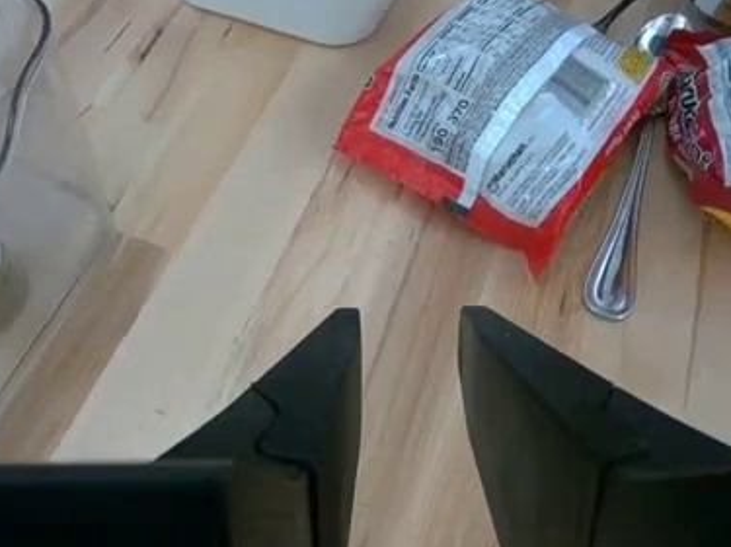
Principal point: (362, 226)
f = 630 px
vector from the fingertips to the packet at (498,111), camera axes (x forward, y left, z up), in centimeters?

(16.0, -4.8, 6.8)

